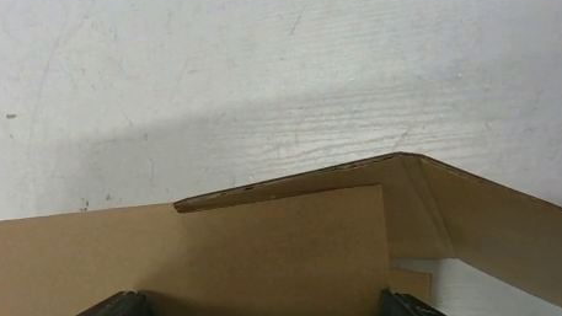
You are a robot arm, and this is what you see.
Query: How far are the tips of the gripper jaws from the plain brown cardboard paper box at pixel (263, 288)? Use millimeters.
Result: That's about 5 millimeters.
